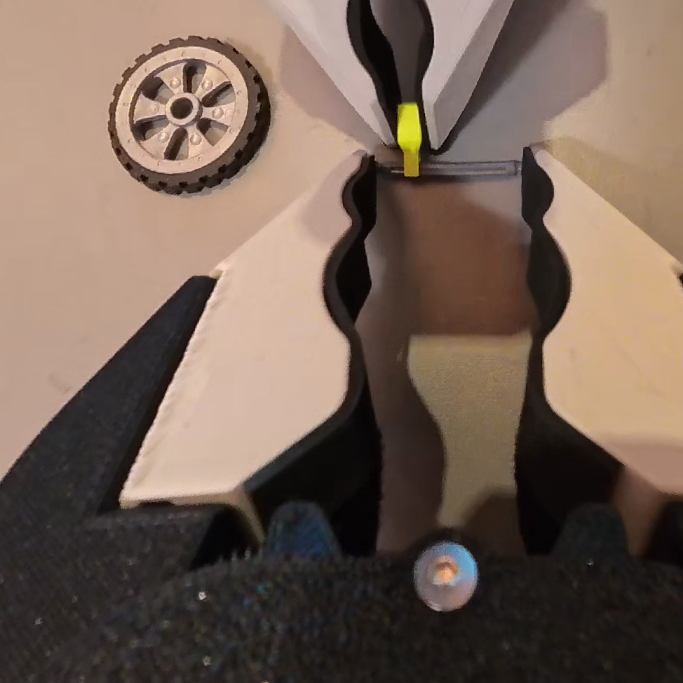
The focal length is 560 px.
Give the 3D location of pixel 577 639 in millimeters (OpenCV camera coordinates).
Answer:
(20, 24, 51)

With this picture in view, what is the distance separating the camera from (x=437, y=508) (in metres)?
0.146

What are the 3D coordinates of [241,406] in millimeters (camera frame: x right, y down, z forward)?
(-11, 7, 78)

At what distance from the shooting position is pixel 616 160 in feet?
0.439

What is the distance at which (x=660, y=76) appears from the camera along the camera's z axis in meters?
0.130

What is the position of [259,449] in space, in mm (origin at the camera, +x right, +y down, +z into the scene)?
(-8, 12, 74)

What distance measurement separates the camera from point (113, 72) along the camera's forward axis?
17.5cm

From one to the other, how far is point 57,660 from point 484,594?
1.47 inches

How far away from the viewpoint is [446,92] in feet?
0.396

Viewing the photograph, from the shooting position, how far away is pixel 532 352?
136 millimetres

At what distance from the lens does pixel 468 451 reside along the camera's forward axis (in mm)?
145

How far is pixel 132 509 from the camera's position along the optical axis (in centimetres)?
7.2

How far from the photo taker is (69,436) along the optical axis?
80mm
